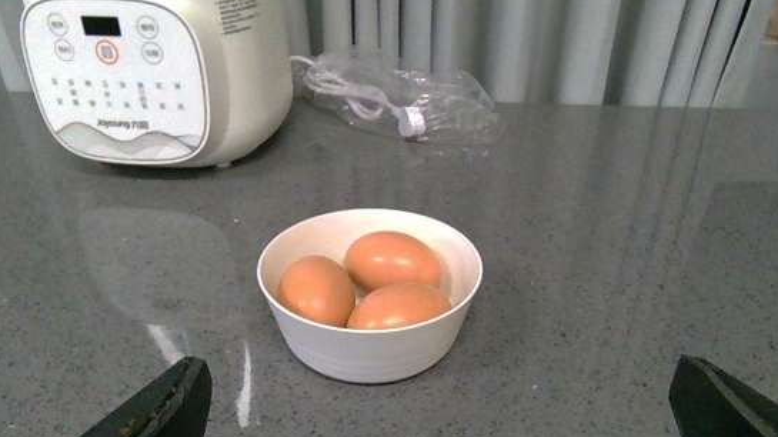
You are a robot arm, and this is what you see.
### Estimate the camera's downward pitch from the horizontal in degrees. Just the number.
28

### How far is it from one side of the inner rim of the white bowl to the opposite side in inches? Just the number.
4.3

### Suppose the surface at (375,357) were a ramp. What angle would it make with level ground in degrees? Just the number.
75

